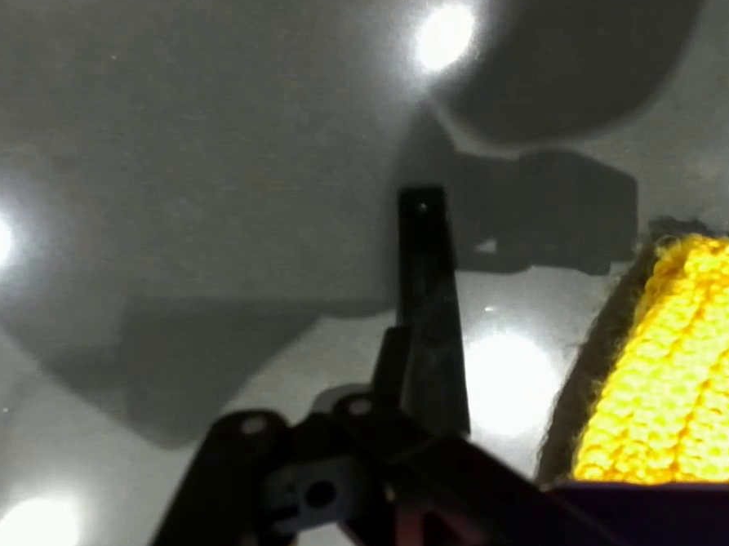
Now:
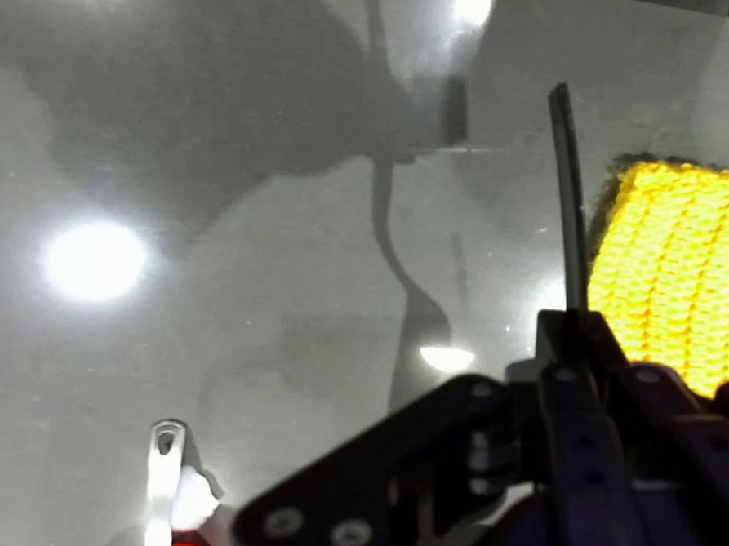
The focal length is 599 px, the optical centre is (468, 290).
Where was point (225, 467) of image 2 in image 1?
out of view
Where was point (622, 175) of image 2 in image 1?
[663, 250]
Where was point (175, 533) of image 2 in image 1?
out of view
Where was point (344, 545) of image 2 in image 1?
on the gripper
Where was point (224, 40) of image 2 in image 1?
out of view
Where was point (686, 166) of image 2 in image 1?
out of view
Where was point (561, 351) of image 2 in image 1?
on the gripper
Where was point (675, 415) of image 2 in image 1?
on the gripper
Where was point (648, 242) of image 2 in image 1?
[692, 361]
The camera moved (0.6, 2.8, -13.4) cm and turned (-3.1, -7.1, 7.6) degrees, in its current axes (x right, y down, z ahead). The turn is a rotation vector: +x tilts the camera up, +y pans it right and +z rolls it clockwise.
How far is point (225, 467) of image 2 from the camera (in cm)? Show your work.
In image 1: out of view, so can't triangulate
Depth by eye ≈ 37.6 cm
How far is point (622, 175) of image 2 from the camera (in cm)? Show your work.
In image 1: (663, 250)
Lens distortion: small
With the camera's turn undone = (663, 250) rotated by (3.1, 7.1, -7.6) degrees = (741, 182)
Shift in x = 741 − 622 = 119 px
Pixels from centre = 741 − 468 = 273 px
Depth = (focal length × move right − pixels from centre × move ahead) ÷ shift = (599 × 0.6 − 273 × (-13.4)) ÷ 119 = (359.4 − (-3658.2)) ÷ 119 = 4017.6 ÷ 119 = 33.8 cm
